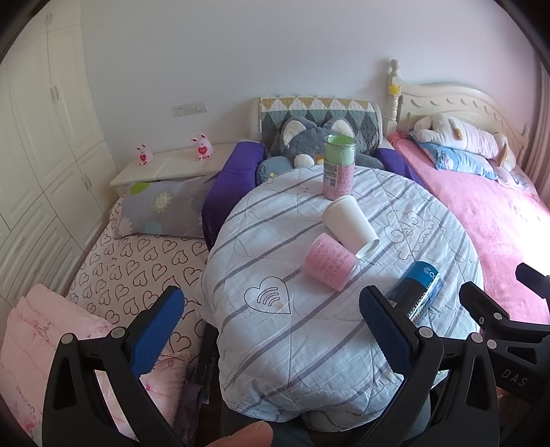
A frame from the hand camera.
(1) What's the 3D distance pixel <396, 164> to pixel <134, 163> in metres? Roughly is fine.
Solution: 1.79
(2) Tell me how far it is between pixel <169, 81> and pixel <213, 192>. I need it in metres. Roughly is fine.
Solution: 1.03
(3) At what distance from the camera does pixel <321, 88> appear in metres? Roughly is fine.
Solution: 1.06
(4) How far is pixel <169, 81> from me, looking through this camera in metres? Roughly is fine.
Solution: 1.08
